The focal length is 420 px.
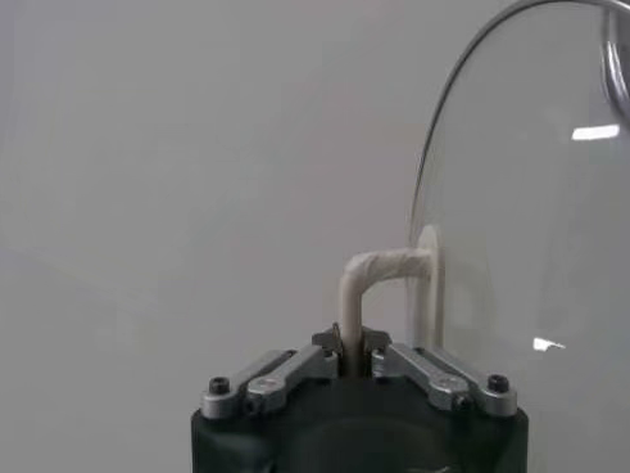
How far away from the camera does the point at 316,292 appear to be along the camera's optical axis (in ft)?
1.789

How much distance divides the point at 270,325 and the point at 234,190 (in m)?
0.185

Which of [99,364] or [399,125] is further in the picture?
[99,364]

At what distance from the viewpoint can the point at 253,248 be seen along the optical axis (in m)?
0.562

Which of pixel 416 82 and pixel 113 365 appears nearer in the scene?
pixel 416 82

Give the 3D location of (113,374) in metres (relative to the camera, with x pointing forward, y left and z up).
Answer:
(0.600, 0.285, -0.195)

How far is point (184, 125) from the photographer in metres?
0.584

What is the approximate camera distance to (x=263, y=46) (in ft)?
1.835

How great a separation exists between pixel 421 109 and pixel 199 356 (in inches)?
17.04

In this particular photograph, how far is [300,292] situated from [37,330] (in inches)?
15.61

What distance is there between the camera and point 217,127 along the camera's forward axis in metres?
0.573

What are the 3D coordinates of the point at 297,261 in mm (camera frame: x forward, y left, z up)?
(550, 23, -32)

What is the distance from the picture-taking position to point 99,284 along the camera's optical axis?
0.604m

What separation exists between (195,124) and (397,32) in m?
0.289

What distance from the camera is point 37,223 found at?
2.036ft

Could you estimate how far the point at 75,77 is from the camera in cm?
61.3

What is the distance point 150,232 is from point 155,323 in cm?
12.7

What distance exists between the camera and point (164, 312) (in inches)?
23.08

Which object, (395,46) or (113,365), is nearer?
(395,46)

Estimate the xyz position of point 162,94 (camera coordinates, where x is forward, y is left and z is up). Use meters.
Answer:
(0.591, 0.212, 0.197)

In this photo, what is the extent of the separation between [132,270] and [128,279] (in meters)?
0.014
